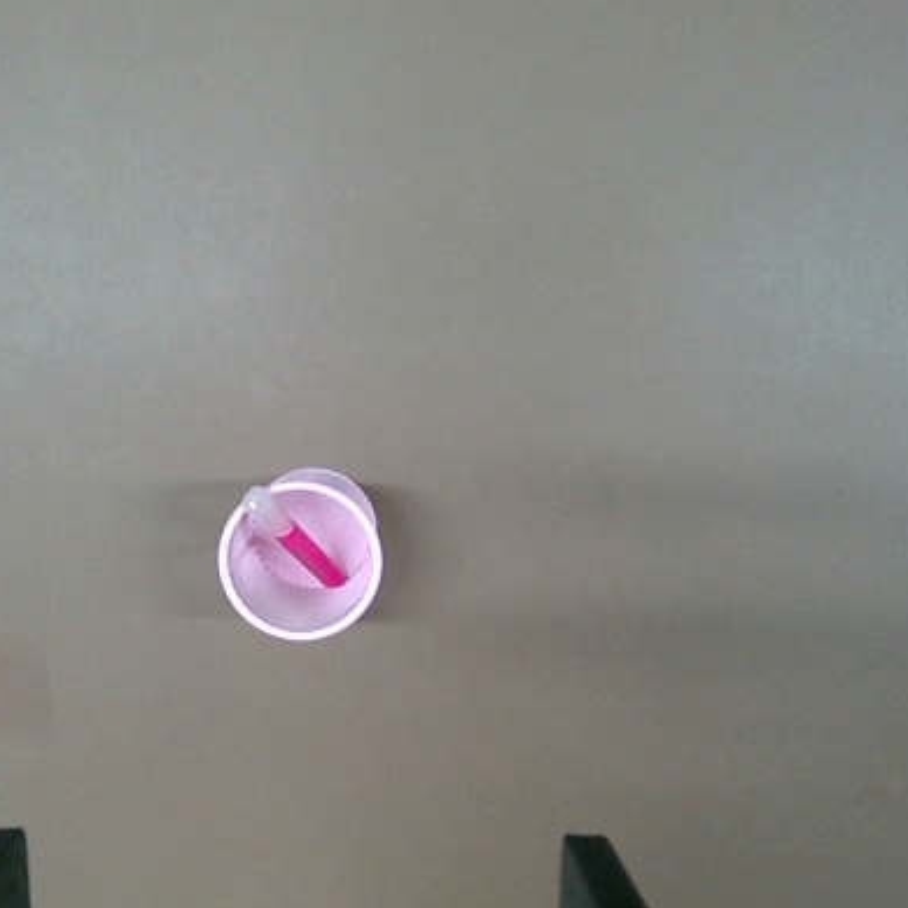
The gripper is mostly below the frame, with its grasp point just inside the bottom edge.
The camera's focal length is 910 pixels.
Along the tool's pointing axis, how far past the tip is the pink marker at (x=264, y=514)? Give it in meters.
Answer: 0.327 m
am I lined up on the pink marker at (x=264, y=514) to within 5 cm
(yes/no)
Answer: No
